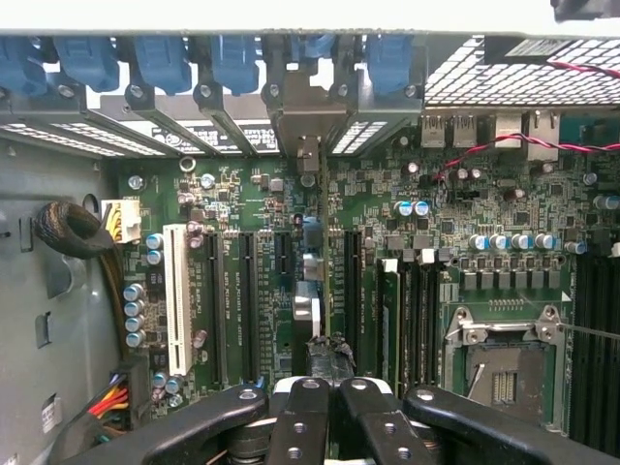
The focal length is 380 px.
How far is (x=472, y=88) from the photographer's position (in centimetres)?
16.1

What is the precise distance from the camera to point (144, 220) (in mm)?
222

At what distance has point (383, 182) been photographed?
225mm

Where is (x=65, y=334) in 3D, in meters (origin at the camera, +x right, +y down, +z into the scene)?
(-0.118, 0.047, 0.182)

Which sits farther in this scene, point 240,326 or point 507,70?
point 240,326

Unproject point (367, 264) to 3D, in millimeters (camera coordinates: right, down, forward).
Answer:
(35, 17, 228)

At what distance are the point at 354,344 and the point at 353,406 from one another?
133 mm

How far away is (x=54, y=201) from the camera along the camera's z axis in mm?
174

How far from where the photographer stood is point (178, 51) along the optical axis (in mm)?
100

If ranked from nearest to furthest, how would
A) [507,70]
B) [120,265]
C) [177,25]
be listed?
1. [177,25]
2. [507,70]
3. [120,265]

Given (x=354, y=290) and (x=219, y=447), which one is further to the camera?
(x=354, y=290)

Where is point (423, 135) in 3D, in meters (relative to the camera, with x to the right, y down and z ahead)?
(0.063, -0.056, 0.208)

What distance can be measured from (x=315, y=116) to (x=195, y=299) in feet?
0.49

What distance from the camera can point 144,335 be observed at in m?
0.23

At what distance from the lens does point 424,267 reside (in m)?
0.22

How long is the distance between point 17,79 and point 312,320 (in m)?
0.12

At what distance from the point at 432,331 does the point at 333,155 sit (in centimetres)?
12.1

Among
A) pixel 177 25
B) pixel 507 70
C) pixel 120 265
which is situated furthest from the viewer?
pixel 120 265

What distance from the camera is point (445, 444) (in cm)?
9.5

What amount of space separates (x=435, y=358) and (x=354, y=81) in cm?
17.8

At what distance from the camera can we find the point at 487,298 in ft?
0.76

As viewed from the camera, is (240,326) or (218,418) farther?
(240,326)

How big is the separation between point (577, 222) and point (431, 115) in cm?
11.7
